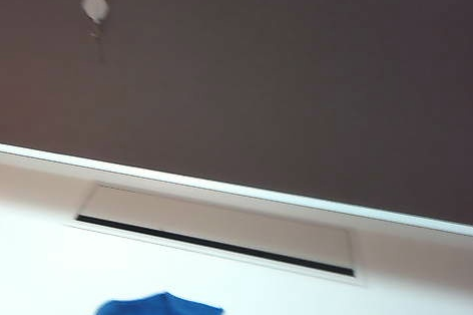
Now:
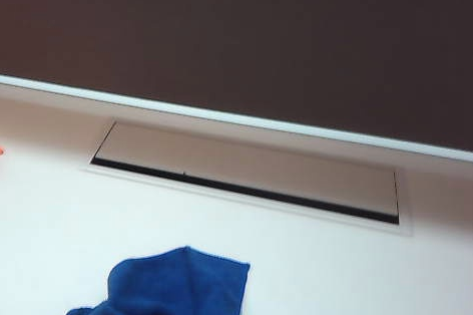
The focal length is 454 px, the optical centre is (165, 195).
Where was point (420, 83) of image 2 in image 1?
[363, 155]
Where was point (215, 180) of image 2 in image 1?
[190, 236]
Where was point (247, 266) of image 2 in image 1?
[220, 310]
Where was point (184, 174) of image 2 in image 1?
[161, 230]
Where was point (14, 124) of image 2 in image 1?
[3, 185]
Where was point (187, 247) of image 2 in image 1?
[167, 293]
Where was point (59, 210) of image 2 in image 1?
[45, 260]
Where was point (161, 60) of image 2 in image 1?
[142, 131]
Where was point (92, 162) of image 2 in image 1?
[76, 218]
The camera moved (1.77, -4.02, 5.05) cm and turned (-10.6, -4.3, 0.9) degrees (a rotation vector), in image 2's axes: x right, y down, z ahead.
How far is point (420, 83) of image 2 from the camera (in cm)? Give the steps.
Same point in image 1: (363, 155)
Lens distortion: small
Corrected for the turn = (363, 155) rotated by (10.6, 4.3, -0.9) degrees = (412, 61)
Disparity in y = 61 - 83 = -22 px
Pixels from centre = 61 - 195 = -134 px
Depth = (focal length × move down - pixels from centre × move ahead) / disparity = (454 × (-4.02) - (-134) × 5.05) / (-22) = (-1825.08 - (-676.7)) / (-22) = -1148.38 / (-22) = 52.2 cm
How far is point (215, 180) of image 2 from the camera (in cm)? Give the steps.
Same point in image 1: (190, 236)
Lens distortion: small
Corrected for the turn = (190, 236) rotated by (10.6, 4.3, -0.9) degrees = (224, 151)
Disparity in y = 151 - 180 = -29 px
Pixels from centre = 151 - 195 = -44 px
Depth = (focal length × move down - pixels from centre × move ahead) / disparity = (454 × (-4.02) - (-44) × 5.05) / (-29) = (-1825.08 - (-222.2)) / (-29) = -1602.88 / (-29) = 55.3 cm
